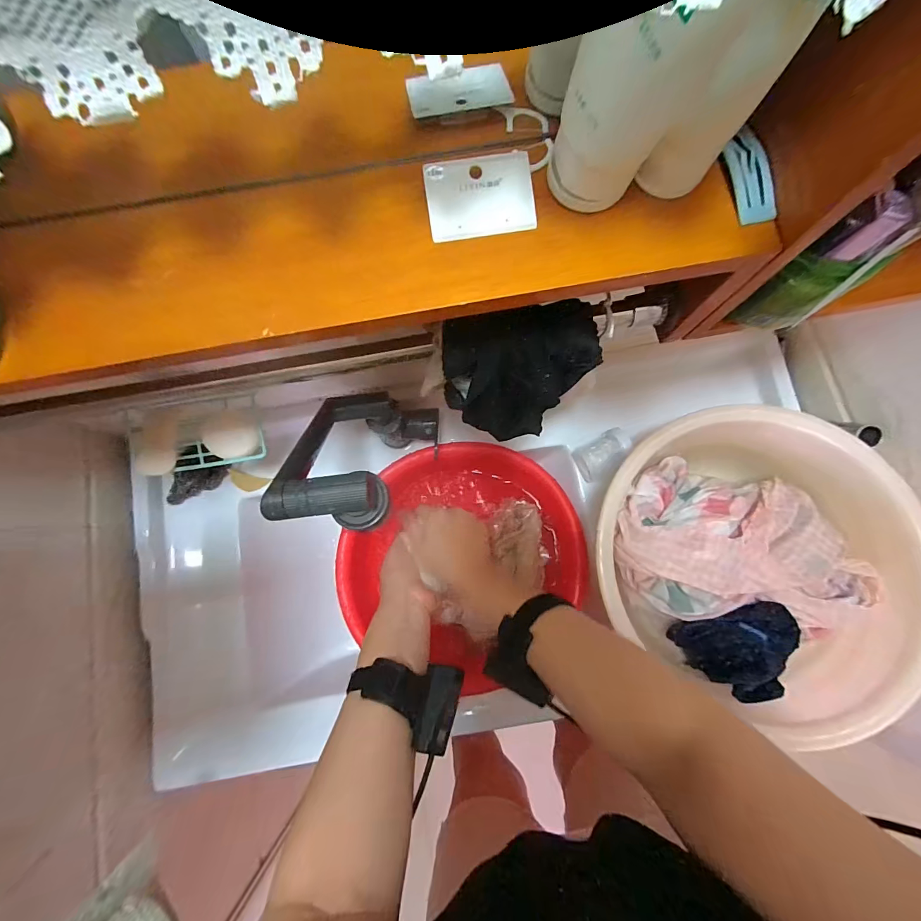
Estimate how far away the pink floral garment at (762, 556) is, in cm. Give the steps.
Endpoints: (616, 525), (878, 585)
Physical span ≈ 31.7 cm
Span in pixels = √((878 - 616)² + (585 - 525)²) = 269 px
Focal length ≈ 400 px
Depth = focal length × physical span / span in pixels = 400 × 31.7 / 269 = 47.1 cm
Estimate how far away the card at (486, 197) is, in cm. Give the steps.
Endpoints: (426, 204), (533, 189)
Physical span ≈ 5.5 cm
Span in pixels = √((533 - 426)² + (204 - 189)²) = 108 px
Depth = focal length × physical span / span in pixels = 400 × 5.5 / 108 = 20.4 cm
